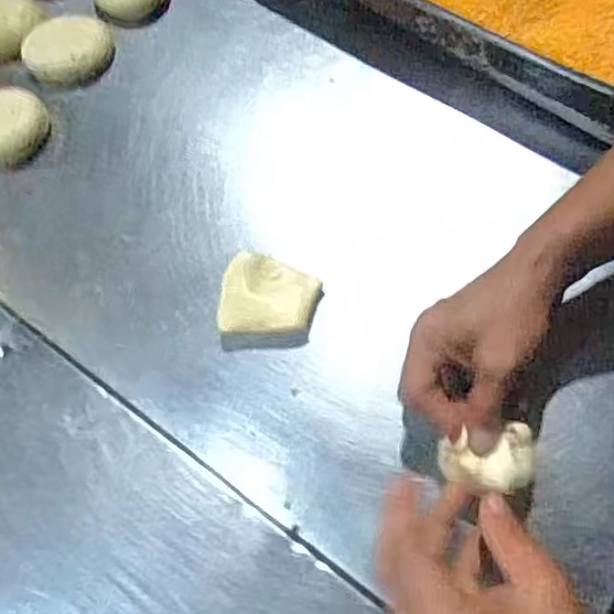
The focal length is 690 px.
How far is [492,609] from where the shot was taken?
327mm

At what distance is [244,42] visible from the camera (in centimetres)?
56.1

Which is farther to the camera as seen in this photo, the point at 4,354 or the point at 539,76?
the point at 4,354

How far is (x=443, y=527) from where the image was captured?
388 millimetres

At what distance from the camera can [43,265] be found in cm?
53.2

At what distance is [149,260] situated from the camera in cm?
52.0

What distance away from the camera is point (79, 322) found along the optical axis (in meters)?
0.517

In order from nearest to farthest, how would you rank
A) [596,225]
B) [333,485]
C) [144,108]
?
[596,225]
[333,485]
[144,108]

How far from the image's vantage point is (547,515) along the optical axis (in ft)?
1.387

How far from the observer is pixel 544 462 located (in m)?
0.433

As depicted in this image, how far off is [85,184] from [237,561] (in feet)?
0.947

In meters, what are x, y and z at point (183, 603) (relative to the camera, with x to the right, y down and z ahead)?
(-0.064, 0.166, 0.445)

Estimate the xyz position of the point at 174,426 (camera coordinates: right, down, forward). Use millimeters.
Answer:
(-79, 73, 482)

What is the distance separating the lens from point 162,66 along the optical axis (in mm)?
574

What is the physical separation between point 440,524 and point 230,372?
0.173m

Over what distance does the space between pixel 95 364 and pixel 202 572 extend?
0.153 m

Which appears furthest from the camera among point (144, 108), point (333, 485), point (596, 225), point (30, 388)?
point (144, 108)

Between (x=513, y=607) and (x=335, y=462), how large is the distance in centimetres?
15.6

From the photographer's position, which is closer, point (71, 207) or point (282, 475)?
point (282, 475)

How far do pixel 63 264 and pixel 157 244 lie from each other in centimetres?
6.5

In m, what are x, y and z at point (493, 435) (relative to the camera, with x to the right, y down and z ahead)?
(0.110, 0.074, 0.399)

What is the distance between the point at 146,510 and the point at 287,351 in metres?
0.125

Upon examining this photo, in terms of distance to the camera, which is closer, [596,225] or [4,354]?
[596,225]
